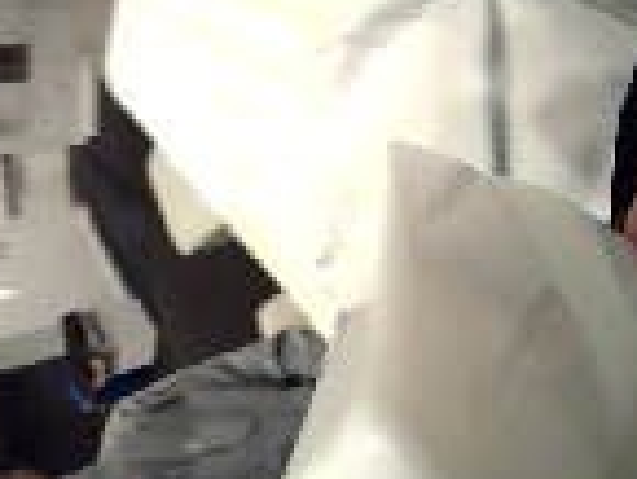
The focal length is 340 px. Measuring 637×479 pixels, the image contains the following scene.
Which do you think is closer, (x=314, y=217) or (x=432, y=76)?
(x=432, y=76)

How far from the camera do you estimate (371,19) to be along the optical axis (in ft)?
0.715

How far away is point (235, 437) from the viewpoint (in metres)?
0.465

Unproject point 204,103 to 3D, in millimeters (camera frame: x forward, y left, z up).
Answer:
(422, 148, 188)

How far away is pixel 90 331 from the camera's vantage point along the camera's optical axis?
2.262 m

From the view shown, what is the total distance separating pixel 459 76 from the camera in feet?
0.693

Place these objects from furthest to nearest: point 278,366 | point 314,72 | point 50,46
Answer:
point 50,46
point 278,366
point 314,72

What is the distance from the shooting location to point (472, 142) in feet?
0.735

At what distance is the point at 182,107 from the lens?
1.517 feet

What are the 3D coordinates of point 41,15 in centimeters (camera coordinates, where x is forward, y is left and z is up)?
(163.7, 199.2, 174.5)

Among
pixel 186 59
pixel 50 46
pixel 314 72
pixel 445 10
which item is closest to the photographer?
pixel 445 10

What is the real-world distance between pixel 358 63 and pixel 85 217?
370.6cm

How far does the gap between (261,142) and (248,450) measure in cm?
43.0

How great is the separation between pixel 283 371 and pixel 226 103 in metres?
0.462

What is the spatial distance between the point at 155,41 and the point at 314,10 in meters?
0.352

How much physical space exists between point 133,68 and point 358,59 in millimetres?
523

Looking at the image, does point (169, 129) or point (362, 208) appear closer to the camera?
point (362, 208)

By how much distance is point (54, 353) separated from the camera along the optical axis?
95.23 inches

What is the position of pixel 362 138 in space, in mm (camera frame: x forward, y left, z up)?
(272, -38, 79)

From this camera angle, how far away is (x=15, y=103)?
1.869 m

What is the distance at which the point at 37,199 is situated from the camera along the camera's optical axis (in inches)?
109.63

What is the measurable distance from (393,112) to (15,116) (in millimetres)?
3163

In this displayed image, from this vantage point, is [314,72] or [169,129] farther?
[169,129]
